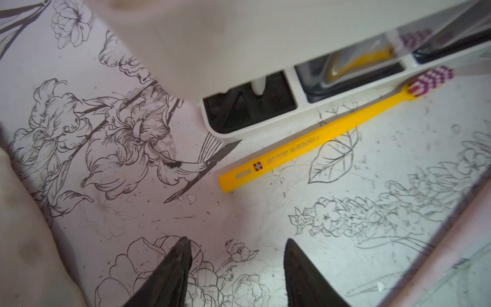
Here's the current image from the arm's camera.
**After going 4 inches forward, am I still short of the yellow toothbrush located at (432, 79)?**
No.

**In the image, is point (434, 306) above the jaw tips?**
No.

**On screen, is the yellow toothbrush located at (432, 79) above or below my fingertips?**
Above.

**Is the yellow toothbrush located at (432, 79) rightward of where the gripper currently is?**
Yes.

